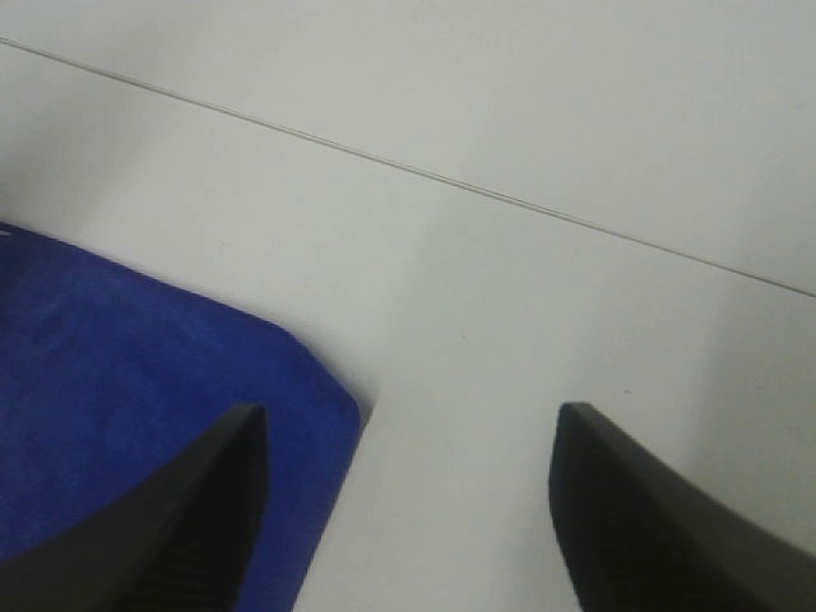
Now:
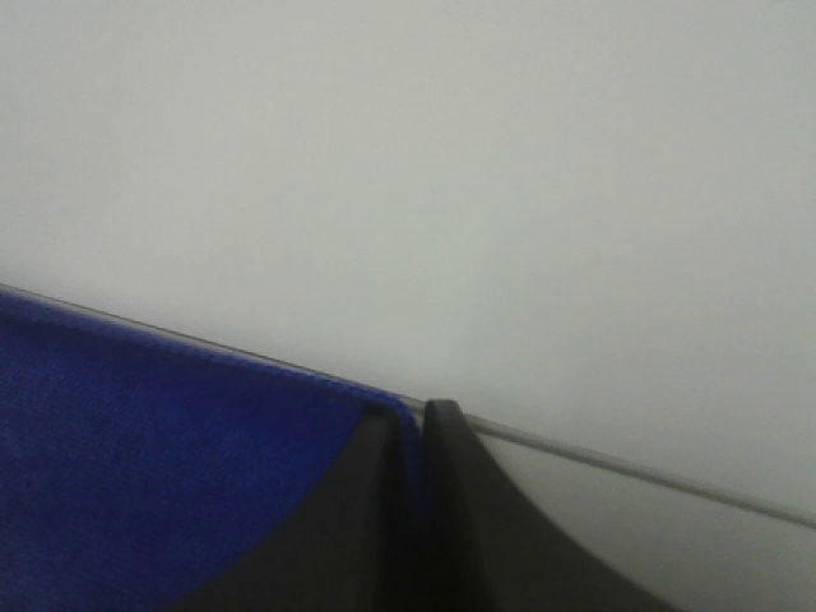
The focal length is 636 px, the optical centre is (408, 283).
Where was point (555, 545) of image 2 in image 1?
on the gripper
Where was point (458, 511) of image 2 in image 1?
on the gripper
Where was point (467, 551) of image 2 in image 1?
on the gripper
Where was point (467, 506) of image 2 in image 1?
on the gripper
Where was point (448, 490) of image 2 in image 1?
on the gripper
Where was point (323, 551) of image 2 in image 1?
on the gripper
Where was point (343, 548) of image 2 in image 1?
on the gripper
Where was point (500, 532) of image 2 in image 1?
on the gripper
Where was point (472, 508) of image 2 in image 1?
on the gripper
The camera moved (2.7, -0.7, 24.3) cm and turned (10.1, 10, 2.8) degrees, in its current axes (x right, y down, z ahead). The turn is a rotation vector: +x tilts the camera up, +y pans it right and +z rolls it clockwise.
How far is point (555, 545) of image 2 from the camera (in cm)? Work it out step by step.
Match in image 1: it moves with the camera, so can't triangulate
Depth ≈ 7.3 cm
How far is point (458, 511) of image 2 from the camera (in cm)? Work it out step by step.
Match in image 1: it moves with the camera, so can't triangulate
Depth ≈ 8.2 cm
